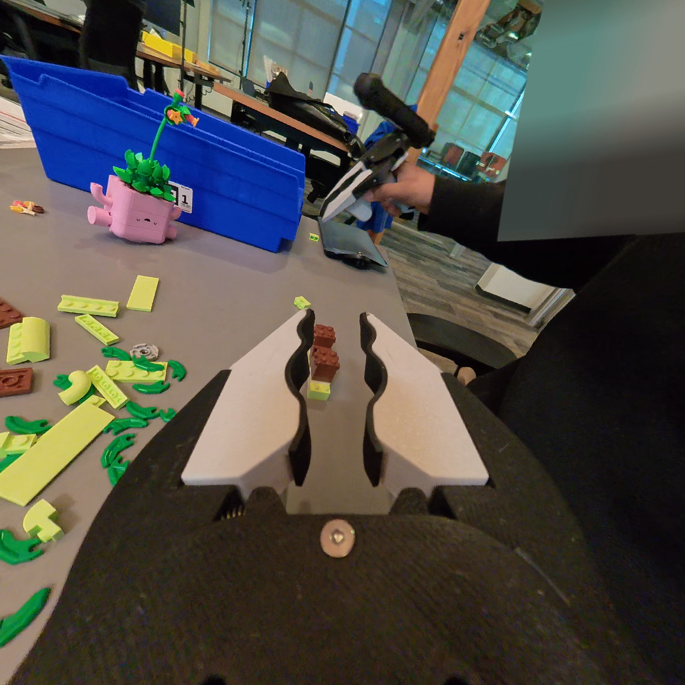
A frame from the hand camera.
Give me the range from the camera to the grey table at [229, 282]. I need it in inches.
Estimated at 12.0 in.

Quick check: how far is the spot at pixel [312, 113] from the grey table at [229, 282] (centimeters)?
Around 139.8 cm.

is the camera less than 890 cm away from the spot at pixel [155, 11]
Yes

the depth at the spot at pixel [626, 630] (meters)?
That's 0.138 m.

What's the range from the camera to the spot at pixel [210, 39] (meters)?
It's roughly 4.710 m from the lens.

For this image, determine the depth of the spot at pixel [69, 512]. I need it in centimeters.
Estimated at 12.6 cm.

